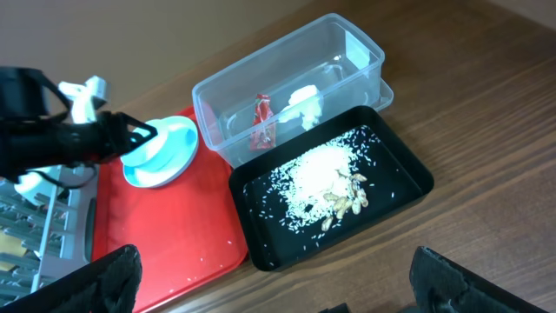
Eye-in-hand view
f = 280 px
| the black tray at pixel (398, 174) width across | 18.1 centimetres |
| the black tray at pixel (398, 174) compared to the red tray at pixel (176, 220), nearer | The black tray |
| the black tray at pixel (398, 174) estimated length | 26.9 centimetres |
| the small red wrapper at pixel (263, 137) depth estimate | 46.0 centimetres |
